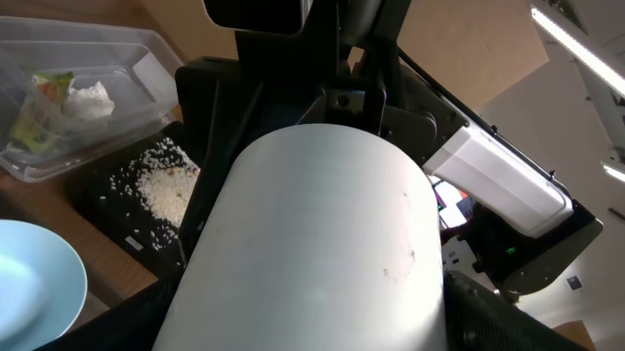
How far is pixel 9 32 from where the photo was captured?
33.1 cm

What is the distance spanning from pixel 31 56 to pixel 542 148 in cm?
370.4

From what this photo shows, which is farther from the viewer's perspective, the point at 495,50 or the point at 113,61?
the point at 495,50

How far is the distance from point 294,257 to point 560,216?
324mm

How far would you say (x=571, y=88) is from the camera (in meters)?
2.868

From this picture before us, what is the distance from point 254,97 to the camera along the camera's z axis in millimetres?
128

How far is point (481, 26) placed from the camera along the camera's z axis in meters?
0.730

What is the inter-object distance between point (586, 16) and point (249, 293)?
325.9cm

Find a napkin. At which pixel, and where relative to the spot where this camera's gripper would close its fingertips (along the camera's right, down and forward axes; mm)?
(90,101), offset (-312, -137, 340)

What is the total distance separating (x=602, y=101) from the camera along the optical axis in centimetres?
282.2

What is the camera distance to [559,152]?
10.017 ft

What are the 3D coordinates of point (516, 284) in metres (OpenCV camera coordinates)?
(0.209, 0.113, 0.329)

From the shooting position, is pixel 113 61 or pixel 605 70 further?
pixel 605 70

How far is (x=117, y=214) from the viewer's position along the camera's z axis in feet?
1.390

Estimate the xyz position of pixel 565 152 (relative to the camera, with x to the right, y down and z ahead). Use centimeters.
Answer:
(242.8, -22.9, 304.7)

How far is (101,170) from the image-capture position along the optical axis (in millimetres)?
441

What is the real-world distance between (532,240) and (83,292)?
440 mm

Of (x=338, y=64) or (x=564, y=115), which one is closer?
(x=338, y=64)
